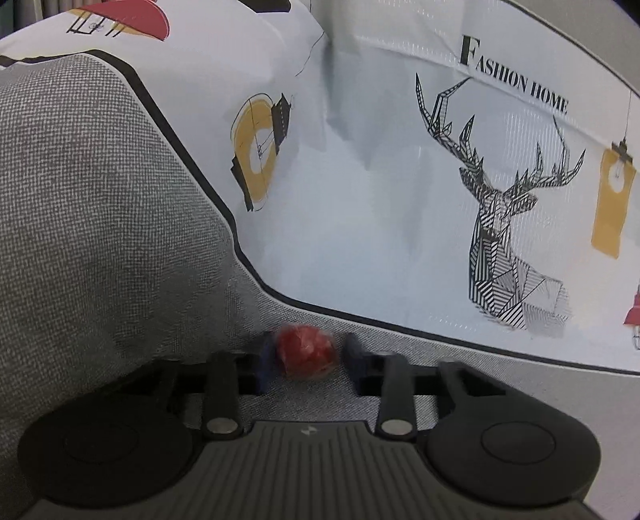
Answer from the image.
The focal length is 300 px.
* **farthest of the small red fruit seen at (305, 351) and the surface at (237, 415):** small red fruit seen at (305, 351)
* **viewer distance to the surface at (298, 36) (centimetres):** 17.1
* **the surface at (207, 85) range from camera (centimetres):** 10.5
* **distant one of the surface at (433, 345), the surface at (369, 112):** surface at (369, 112)
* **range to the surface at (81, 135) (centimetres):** 6.0
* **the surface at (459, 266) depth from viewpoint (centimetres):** 21.2
